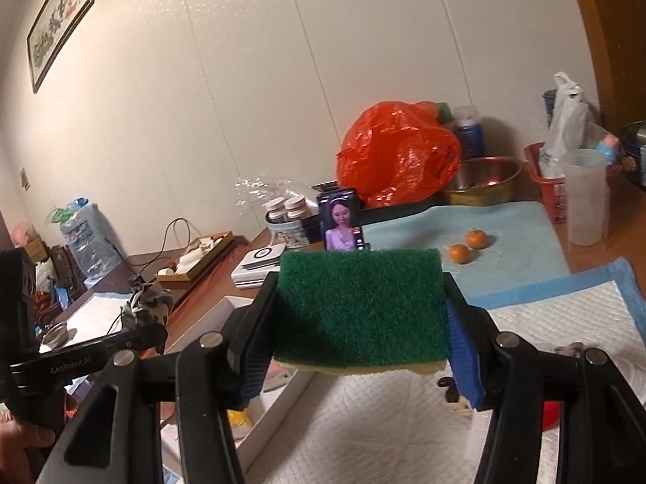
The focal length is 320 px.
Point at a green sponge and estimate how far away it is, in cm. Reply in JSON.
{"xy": [346, 311], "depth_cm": 9.5}
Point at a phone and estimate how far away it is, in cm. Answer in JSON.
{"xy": [341, 227], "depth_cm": 52.8}
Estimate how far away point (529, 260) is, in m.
0.443
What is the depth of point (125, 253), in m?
1.452
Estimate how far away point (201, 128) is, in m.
1.016
